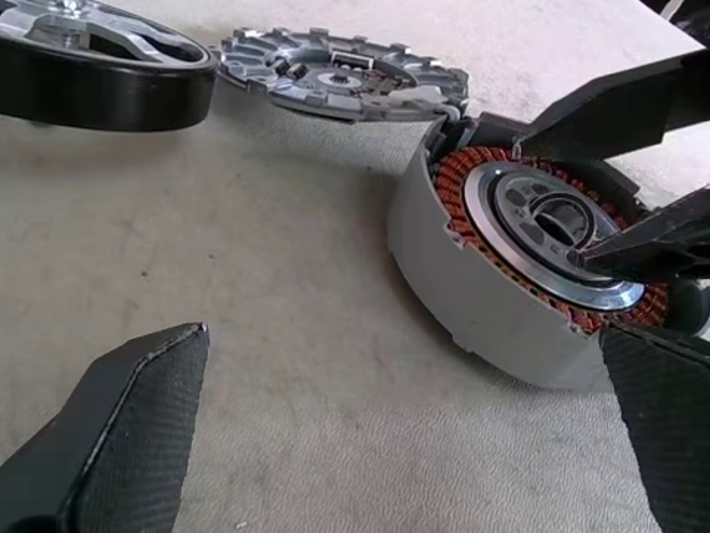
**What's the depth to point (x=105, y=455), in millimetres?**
About 61 mm from the camera.

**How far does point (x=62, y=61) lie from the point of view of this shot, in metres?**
Its depth is about 0.126 m.

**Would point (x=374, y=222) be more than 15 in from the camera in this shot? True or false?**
False.

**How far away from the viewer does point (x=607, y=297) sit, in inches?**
About 6.1 in from the camera.

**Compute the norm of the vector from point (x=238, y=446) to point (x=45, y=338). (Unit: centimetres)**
The distance is about 4.6 cm.

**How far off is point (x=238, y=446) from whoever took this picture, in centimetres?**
Maybe 11.7 cm.

